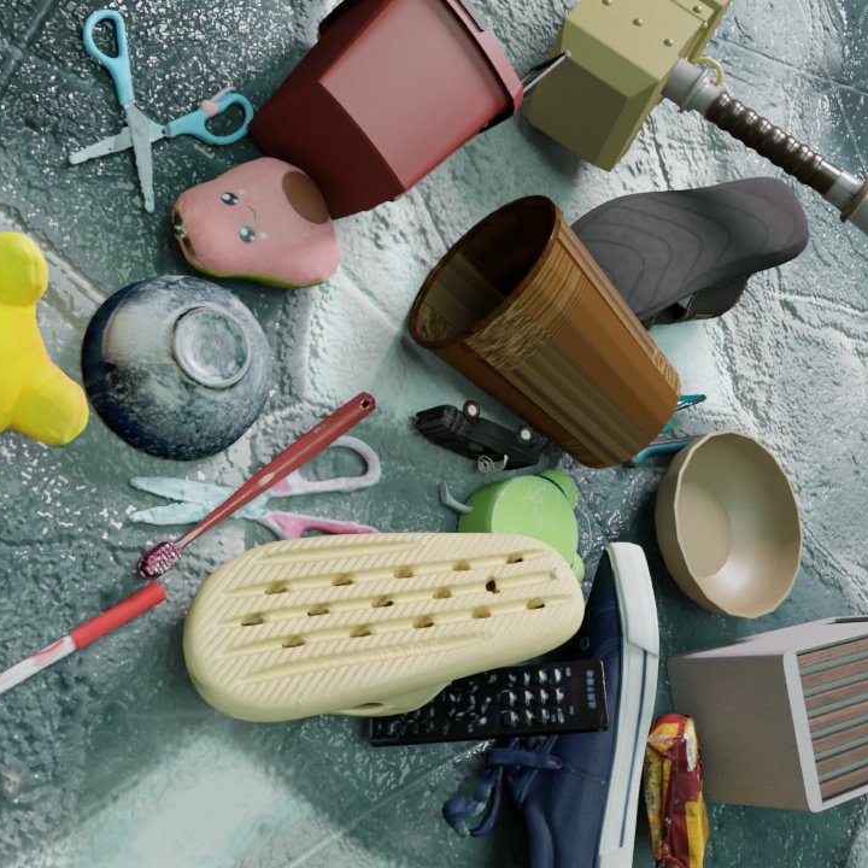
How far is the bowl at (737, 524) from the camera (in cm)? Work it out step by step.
Opposite edges: (727, 431), (727, 615)
Actual span across the view: about 15.1 cm
Span in the image = 615 - 431 = 184 px
Focal length: about 1110 px
Distance from the camera = focal length * actual span / span in the image = 1110 * 15.1 / 184 = 91.1 cm
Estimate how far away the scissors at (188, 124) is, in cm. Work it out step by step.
Opposite edges: (83, 24), (246, 133)
Actual span across the view: about 12.3 cm
Span in the image = sqrt((246 - 83)^2 + (133 - 24)^2) = 196 px
Distance from the camera = focal length * actual span / span in the image = 1110 * 12.3 / 196 = 69.7 cm
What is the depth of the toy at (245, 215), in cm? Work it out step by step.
Opposite edges: (170, 222), (333, 222)
Actual span across the view: about 10.3 cm
Span in the image = 333 - 170 = 163 px
Distance from the camera = focal length * actual span / span in the image = 1110 * 10.3 / 163 = 70.1 cm
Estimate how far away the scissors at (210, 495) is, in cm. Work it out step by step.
Opposite edges: (130, 486), (380, 467)
Actual span across the view: about 15.7 cm
Span in the image = sqrt((380 - 130)^2 + (486 - 467)^2) = 251 px
Distance from the camera = focal length * actual span / span in the image = 1110 * 15.7 / 251 = 69.4 cm
